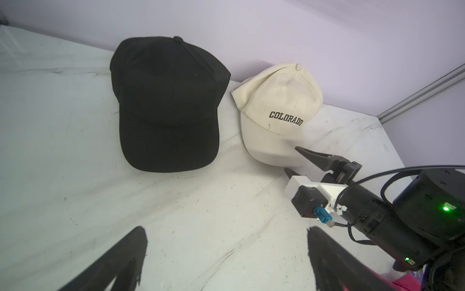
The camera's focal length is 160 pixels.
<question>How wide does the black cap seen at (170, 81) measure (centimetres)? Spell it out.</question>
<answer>eighteen centimetres</answer>
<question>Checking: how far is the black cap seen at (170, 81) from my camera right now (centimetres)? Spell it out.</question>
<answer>twenty-five centimetres</answer>
